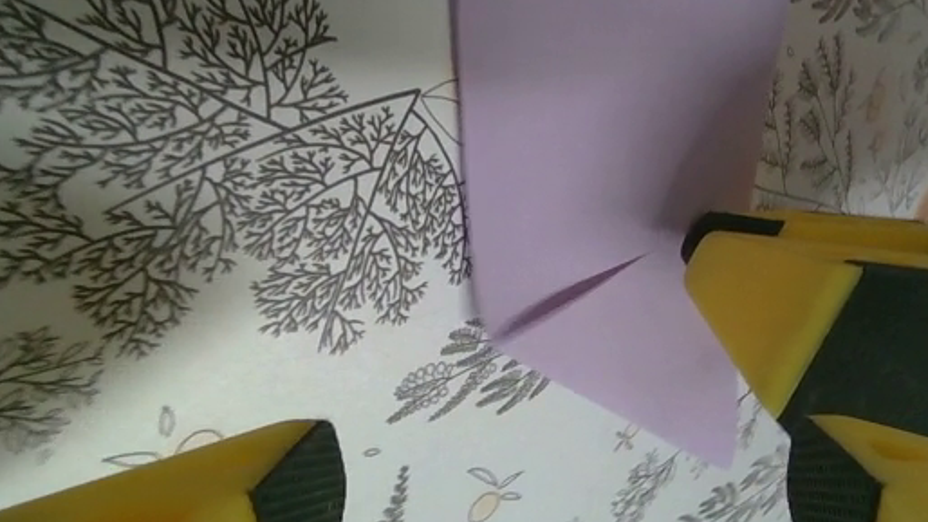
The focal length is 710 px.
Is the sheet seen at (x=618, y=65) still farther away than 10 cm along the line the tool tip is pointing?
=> No.
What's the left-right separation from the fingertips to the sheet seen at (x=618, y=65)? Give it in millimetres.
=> Close to 12 mm to the right.
